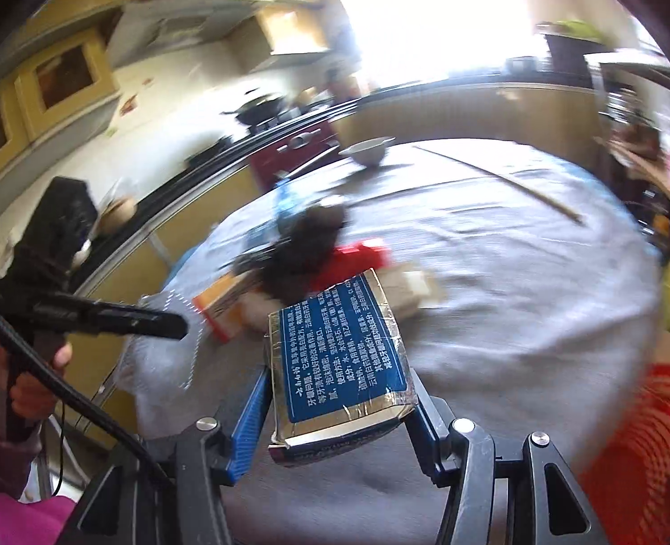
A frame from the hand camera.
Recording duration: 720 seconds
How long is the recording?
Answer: 720 seconds
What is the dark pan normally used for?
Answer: Cooking food
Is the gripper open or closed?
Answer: The gripper is closed around a box.
What's the camera depth reading for the blue-and-gold foil-wrapped box located at x=343, y=363? No need to be exact.
Answer: Approximately 10 centimetres
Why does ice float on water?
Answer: Ice floats because it is less dense than liquid water.
Find the distance between the surface at x=508, y=308 and the camera. No need to be exact.
Answer: Approximately 19 centimetres
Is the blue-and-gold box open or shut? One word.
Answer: Shut
